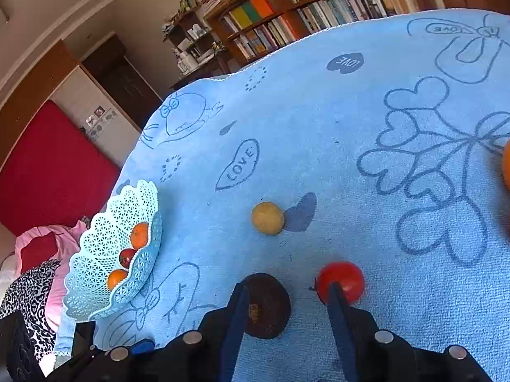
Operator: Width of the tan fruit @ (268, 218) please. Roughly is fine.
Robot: Approx. 3 centimeters
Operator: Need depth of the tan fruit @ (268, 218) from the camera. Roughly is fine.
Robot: Approx. 19 centimeters
